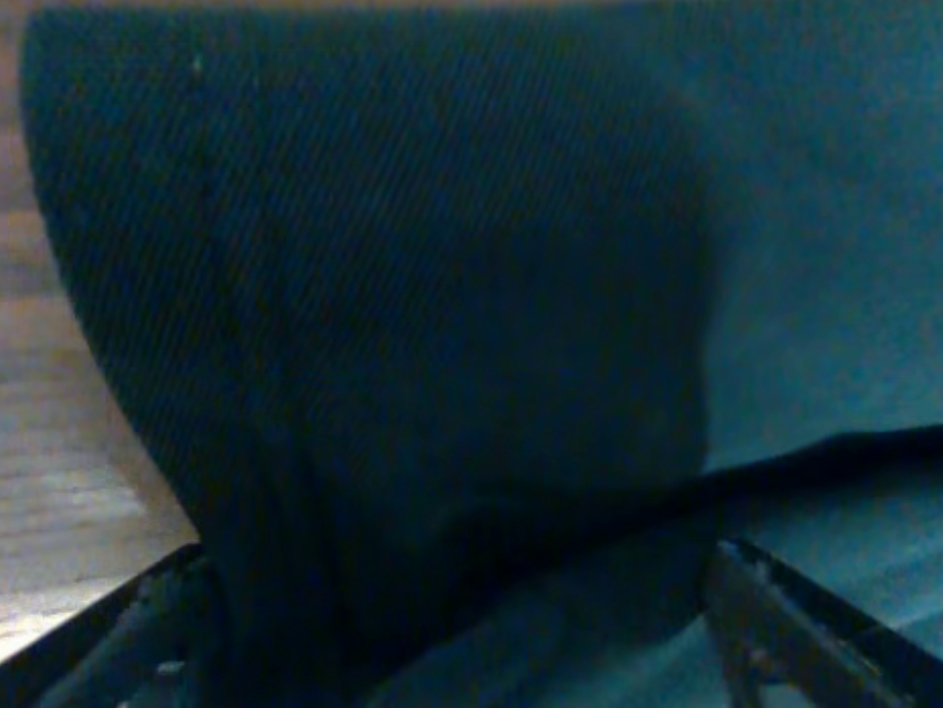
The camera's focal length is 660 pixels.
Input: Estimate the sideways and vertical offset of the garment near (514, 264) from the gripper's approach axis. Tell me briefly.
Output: Move the gripper 0.7 cm right and 4.2 cm up.
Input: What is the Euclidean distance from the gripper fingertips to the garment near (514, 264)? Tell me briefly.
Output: The gap is 4.5 cm.
